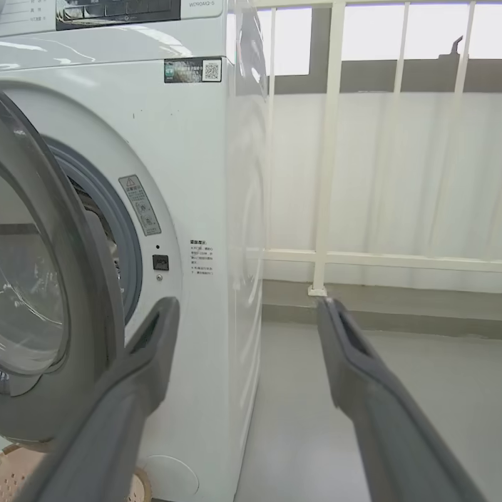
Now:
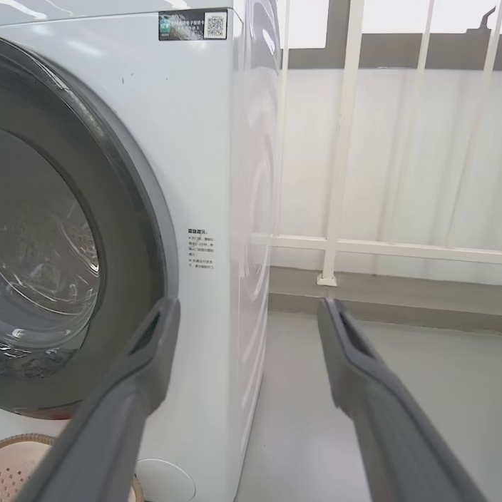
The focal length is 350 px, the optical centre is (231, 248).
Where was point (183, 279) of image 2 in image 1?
[186, 286]
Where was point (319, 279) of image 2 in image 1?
[310, 290]
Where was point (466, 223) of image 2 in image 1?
[447, 233]
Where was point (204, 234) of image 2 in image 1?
[204, 244]
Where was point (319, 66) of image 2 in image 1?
[304, 91]
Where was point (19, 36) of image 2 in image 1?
[42, 78]
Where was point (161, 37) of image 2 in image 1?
[166, 80]
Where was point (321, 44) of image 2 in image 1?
[304, 71]
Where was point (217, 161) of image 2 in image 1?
[215, 182]
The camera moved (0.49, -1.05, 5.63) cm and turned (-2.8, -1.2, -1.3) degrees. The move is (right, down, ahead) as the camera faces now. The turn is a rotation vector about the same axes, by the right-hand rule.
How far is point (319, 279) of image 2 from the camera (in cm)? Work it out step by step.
In image 1: (310, 290)
Lens distortion: small
With the camera's turn undone = (310, 290) rotated by (2.8, 1.2, 1.3) degrees = (317, 275)
Shift in y = 275 - 279 = -4 px, too small to triangulate
Depth by eye ≈ 122.3 cm
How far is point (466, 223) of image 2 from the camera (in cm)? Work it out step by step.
In image 1: (447, 233)
Lens distortion: too large to triangulate
Depth by eye ≈ 118.9 cm
